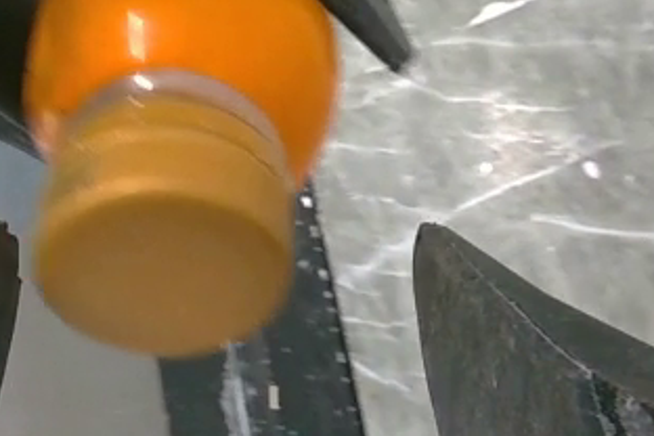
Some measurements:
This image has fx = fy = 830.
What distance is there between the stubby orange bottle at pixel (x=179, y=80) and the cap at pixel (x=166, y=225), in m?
0.028 metres

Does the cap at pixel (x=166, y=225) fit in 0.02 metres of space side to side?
no

